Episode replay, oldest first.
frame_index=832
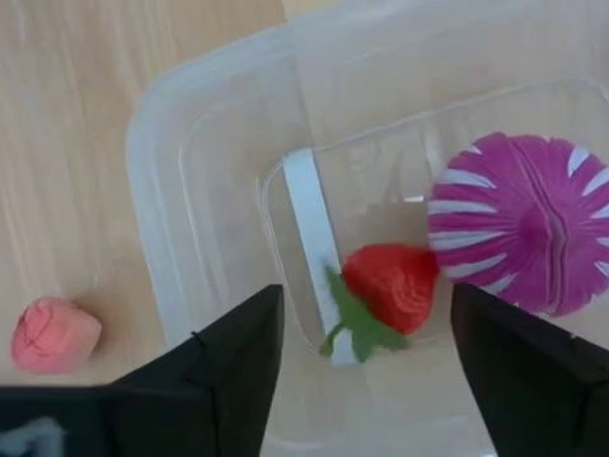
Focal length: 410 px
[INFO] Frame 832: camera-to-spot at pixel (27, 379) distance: 18.6 cm.
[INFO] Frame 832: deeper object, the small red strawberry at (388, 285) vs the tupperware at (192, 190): The tupperware.
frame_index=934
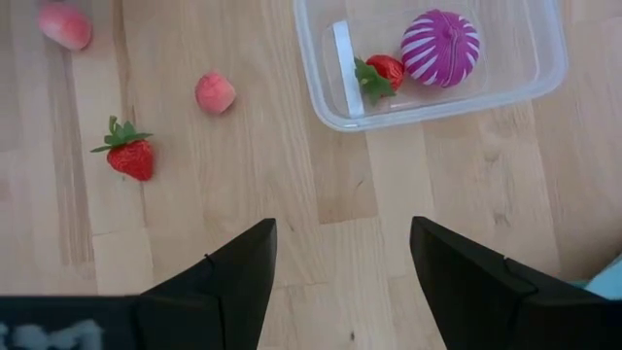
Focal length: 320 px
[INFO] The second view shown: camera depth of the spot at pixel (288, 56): 26.3 cm.
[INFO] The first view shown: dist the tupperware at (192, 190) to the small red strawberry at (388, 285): 9.2 cm.
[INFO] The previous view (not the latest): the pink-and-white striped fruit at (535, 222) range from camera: 10.4 cm.
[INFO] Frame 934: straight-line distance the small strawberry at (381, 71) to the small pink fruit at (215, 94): 12.5 cm.
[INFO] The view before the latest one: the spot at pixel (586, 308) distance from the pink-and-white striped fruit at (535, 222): 6.2 cm.
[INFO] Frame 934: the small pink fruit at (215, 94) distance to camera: 23.8 cm.
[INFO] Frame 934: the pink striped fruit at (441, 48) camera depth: 21.8 cm.
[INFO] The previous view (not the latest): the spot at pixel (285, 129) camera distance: 16.4 cm.
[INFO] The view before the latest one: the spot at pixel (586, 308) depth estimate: 14.0 cm.
